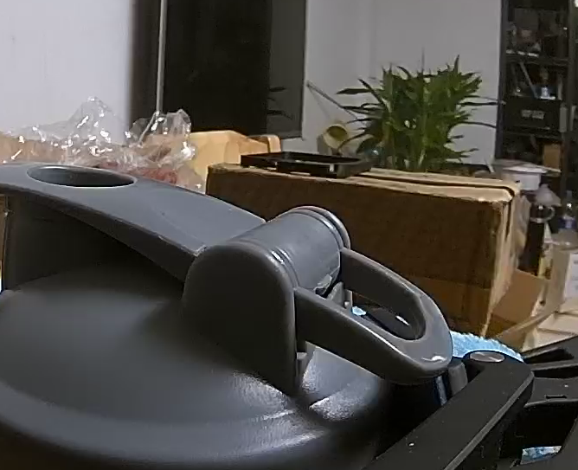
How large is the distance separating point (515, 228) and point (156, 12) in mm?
1325

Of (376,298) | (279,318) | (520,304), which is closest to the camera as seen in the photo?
(279,318)

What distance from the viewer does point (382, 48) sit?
322.5cm

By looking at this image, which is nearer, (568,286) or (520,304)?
(520,304)

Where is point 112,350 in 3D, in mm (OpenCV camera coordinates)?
(-26, 18, 94)

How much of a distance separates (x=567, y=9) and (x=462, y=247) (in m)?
3.26

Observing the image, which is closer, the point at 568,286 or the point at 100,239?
the point at 100,239

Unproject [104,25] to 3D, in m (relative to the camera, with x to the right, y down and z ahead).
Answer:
(-0.423, -0.487, 1.401)

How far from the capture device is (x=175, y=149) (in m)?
0.70

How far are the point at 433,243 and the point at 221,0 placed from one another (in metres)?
1.47

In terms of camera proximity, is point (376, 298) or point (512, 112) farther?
point (512, 112)

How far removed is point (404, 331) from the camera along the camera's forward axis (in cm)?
11.1

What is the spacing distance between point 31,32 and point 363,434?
1288 millimetres

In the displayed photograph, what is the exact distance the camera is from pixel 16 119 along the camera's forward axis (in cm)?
119.7

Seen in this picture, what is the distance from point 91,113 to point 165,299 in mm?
753

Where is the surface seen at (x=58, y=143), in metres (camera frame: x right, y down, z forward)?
(-0.219, -0.087, 0.585)

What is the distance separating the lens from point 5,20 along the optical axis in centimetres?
111.1

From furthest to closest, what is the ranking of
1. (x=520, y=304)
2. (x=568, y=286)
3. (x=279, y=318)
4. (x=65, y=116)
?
(x=568, y=286) > (x=65, y=116) > (x=520, y=304) > (x=279, y=318)

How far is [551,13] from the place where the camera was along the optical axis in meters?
3.15

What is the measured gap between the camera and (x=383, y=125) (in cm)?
213.0

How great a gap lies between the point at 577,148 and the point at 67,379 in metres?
3.60

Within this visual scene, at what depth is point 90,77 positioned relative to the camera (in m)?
1.39

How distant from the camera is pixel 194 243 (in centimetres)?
10.1
